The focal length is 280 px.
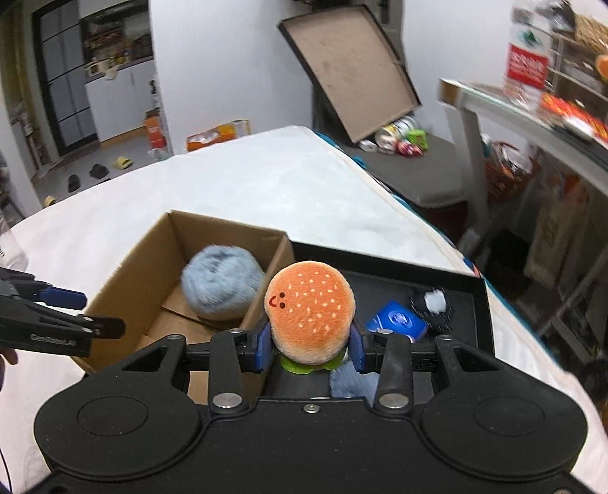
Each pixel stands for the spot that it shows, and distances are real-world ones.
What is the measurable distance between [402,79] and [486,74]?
287mm

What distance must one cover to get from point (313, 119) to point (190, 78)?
2.689 ft

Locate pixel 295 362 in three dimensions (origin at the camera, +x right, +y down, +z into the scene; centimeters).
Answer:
(-0.7, 5.0, 12.0)

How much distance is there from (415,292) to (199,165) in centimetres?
55.1

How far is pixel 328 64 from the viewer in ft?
2.173

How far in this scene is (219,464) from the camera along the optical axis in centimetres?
3.7

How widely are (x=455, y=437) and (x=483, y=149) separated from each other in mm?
553

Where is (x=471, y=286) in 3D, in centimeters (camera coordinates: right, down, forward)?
(20.6, 4.6, 32.3)

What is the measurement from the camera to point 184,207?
490 mm

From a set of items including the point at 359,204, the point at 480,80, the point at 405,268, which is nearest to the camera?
the point at 405,268

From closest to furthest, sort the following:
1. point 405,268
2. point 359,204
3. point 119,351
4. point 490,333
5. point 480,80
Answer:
point 119,351 → point 490,333 → point 405,268 → point 359,204 → point 480,80

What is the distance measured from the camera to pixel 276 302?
122 millimetres

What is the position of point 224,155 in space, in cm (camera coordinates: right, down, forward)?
(-21.4, -23.2, 64.9)

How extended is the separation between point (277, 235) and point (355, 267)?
0.125m

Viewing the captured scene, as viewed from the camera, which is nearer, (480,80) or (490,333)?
(490,333)

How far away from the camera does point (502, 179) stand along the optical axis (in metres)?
0.484

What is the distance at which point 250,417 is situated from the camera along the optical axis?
0.170 feet

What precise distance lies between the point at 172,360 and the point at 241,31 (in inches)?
65.55

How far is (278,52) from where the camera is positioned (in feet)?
4.364

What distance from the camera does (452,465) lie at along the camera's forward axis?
35mm

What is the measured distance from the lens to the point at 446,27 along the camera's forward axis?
62.6cm

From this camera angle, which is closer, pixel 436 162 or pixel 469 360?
pixel 469 360

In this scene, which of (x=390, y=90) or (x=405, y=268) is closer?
(x=405, y=268)
